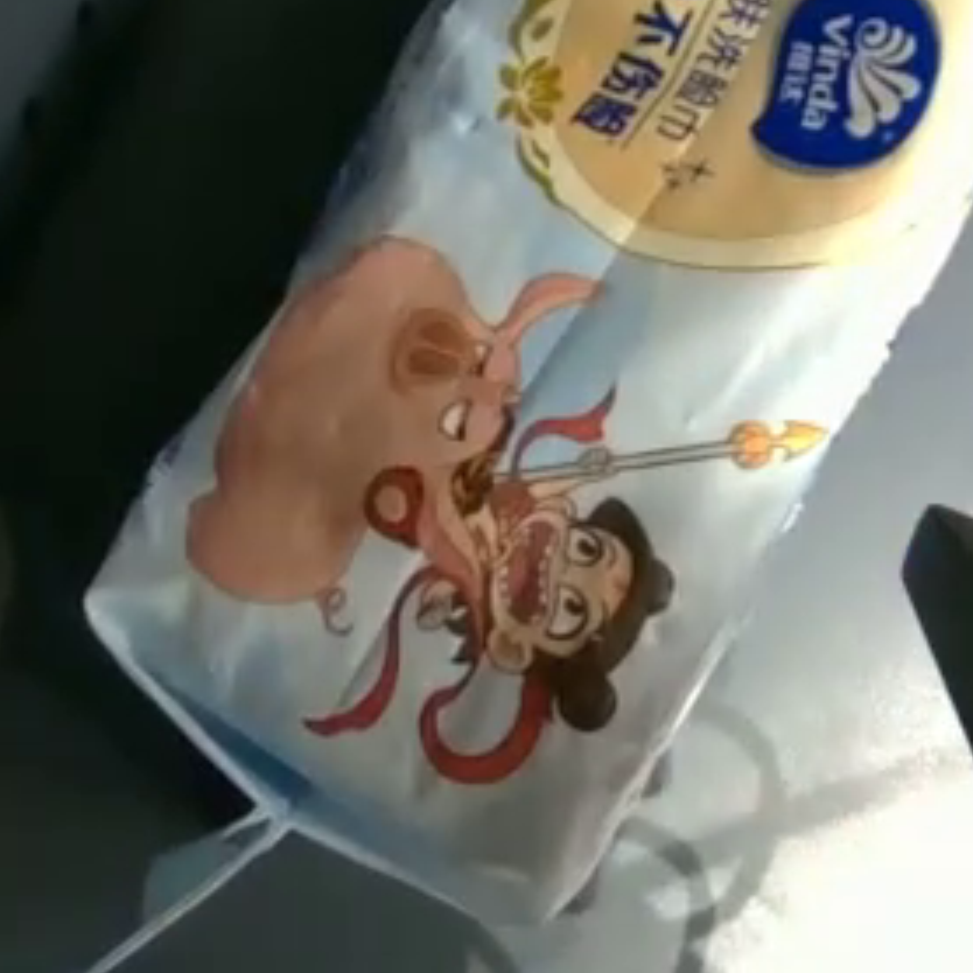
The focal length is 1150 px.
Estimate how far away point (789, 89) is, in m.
0.129
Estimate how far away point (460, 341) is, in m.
0.135
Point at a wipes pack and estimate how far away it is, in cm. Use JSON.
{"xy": [470, 540], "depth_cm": 13.1}
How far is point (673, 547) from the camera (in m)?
0.127
